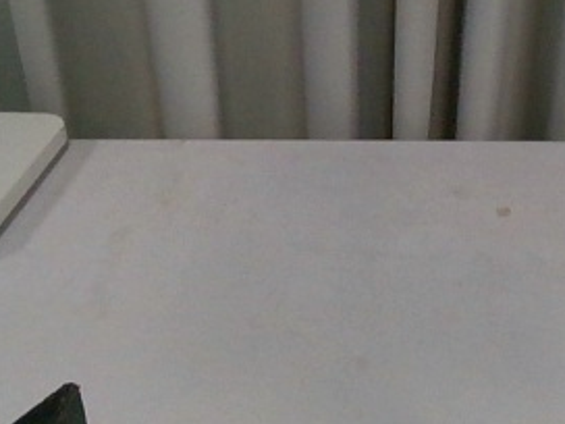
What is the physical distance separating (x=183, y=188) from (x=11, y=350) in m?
0.17

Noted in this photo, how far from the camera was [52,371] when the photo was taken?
1.214 feet

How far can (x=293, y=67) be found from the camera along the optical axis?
59.2cm

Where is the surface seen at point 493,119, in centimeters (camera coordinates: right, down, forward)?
(14.5, -6.3, 56.0)

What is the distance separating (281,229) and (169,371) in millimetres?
129

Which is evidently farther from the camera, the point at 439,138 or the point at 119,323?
the point at 439,138

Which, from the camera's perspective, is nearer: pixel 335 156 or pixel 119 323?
pixel 119 323

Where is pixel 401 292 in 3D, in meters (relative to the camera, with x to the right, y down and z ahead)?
(0.060, 0.040, 0.410)

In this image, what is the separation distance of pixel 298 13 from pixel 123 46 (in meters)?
0.13

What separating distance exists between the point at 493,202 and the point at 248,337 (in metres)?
0.19

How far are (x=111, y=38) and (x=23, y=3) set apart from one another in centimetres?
6.2

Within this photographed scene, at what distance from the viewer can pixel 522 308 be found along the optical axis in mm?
392

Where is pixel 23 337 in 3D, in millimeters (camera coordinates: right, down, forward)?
(-119, 59, 392)

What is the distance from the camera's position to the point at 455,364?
36.0 cm

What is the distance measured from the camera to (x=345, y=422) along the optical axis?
1.095 feet

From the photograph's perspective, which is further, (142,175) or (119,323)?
(142,175)

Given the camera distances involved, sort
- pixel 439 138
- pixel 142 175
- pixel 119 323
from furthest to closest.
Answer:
pixel 439 138
pixel 142 175
pixel 119 323

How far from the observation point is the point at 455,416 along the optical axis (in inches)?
13.08

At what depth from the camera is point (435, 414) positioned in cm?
33.4

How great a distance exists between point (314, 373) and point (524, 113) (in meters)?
0.30

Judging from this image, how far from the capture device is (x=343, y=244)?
45.2 cm

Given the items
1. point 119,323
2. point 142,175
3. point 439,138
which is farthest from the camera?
point 439,138

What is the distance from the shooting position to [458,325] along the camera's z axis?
0.39m
